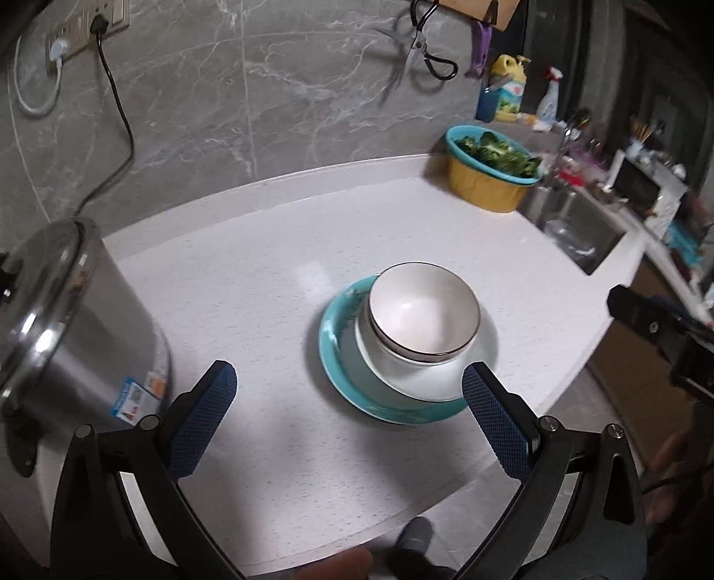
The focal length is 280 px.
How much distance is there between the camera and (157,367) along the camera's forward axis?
8.80 inches

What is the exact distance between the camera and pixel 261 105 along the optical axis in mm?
422

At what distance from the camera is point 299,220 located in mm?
543

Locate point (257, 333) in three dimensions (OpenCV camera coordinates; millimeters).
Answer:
(-124, 57, 358)

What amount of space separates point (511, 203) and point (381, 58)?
1.574 feet

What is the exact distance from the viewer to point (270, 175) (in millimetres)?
541

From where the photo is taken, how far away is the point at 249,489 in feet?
0.72

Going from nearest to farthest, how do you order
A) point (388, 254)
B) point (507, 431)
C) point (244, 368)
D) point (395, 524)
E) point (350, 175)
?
point (507, 431) < point (395, 524) < point (244, 368) < point (388, 254) < point (350, 175)

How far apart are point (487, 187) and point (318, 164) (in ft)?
1.36

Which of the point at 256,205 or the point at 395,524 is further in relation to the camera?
the point at 256,205

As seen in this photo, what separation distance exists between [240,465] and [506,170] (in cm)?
76.1

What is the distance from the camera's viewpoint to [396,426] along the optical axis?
280mm

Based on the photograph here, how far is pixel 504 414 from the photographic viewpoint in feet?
0.25

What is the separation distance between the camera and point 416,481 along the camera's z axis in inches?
9.22

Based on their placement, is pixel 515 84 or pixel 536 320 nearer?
pixel 536 320

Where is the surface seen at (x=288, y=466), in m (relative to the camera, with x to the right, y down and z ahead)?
(-0.063, 0.184, 0.243)

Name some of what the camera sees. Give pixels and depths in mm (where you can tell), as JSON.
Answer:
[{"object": "white counter", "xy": [268, 286], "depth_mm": 418}, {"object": "teal plate", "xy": [335, 353]}, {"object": "white plate", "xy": [445, 379]}, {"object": "white bowl", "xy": [424, 310]}, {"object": "steel rice cooker", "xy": [67, 321]}]

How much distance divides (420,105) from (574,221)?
1.04 meters
